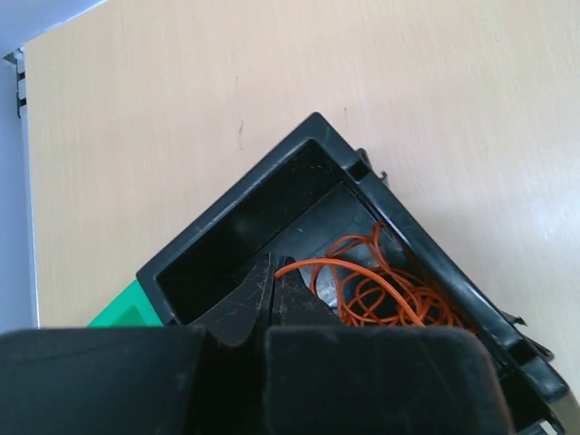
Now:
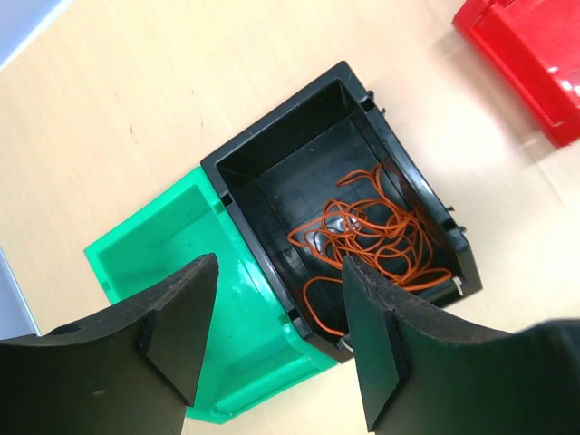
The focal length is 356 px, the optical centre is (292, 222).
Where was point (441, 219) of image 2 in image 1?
moved
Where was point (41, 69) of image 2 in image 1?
[152, 14]
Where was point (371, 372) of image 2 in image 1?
on the gripper
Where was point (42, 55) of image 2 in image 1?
out of view
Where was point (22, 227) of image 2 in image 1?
[62, 199]
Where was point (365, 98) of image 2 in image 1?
moved
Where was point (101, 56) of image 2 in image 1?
[233, 21]
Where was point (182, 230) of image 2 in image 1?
hidden
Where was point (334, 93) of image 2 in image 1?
moved
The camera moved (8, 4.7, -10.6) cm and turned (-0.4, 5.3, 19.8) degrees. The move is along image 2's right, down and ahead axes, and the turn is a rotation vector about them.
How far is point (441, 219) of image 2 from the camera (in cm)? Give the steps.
In image 1: it moved, so can't triangulate
Estimated depth: about 21.3 cm
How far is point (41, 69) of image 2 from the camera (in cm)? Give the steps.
In image 1: (152, 14)
Lens distortion: small
Without the rotation = (152, 14) rotated by (0.4, -5.3, -19.8) degrees = (45, 69)
Shift in x = 45 - 41 = 4 px, too small to triangulate
Estimated depth: about 38.5 cm
